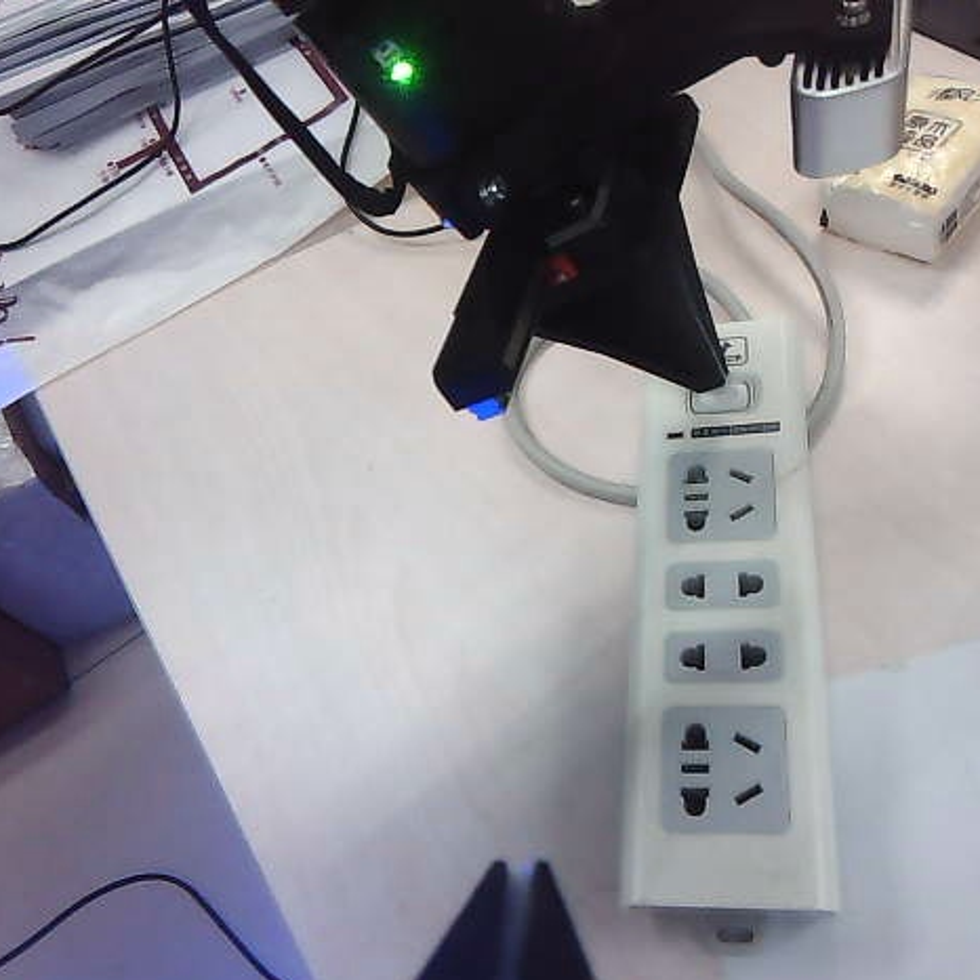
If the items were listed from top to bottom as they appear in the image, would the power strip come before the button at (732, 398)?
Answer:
No.
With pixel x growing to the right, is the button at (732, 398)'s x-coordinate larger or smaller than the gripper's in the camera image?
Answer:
Larger.
